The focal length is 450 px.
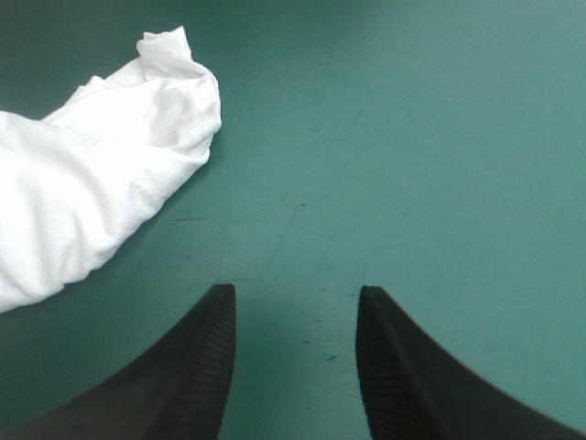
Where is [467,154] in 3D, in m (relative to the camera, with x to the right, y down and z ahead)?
(0.127, -0.032, 0.331)

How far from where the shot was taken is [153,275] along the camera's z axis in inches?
11.37

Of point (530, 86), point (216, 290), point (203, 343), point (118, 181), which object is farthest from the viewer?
point (530, 86)

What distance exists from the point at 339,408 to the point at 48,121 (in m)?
0.261

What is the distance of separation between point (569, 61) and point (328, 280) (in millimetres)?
261

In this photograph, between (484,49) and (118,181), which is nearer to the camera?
(118,181)

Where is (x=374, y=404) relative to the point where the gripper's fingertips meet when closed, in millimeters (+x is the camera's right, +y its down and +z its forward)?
(17, 14, -21)

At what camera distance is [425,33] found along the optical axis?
0.356 metres

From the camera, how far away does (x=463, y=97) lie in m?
0.343

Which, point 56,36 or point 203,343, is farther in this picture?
point 56,36

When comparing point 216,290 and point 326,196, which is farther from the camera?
point 326,196

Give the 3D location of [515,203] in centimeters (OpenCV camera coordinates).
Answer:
(15.9, 0.4, 32.4)

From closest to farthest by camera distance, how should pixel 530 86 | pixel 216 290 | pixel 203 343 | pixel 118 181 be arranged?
pixel 203 343, pixel 216 290, pixel 118 181, pixel 530 86

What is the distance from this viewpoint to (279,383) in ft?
0.914

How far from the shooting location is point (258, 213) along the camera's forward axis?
305 millimetres

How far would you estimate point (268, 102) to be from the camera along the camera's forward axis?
32.8 centimetres

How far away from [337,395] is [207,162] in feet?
0.565

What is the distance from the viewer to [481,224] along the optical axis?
317 millimetres

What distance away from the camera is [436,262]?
30.7cm

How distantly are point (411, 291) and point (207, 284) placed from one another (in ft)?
0.440

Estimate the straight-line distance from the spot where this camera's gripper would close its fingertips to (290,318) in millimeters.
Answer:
173

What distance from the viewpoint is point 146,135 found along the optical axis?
30.7 centimetres

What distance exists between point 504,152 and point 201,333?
304 millimetres

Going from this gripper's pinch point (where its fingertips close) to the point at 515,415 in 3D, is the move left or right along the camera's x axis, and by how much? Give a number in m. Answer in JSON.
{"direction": "right", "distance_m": 0.031}

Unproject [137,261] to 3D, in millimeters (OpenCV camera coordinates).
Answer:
(-99, 40, 290)

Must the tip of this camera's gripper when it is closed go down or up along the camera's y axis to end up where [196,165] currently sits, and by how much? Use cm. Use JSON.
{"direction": "up", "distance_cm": 5.4}

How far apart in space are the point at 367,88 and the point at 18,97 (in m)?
0.245
